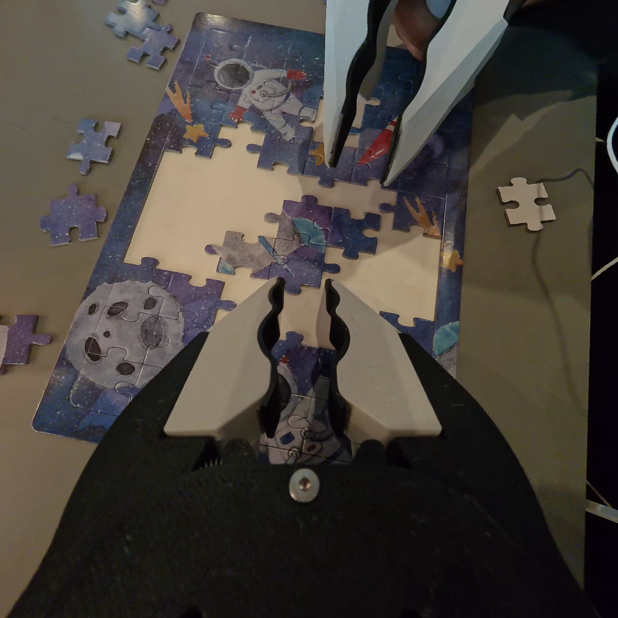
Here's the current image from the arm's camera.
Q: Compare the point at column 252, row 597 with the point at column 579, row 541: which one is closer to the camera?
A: the point at column 252, row 597
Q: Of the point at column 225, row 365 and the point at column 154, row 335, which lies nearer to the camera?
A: the point at column 225, row 365
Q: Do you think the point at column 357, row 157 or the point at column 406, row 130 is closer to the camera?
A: the point at column 406, row 130
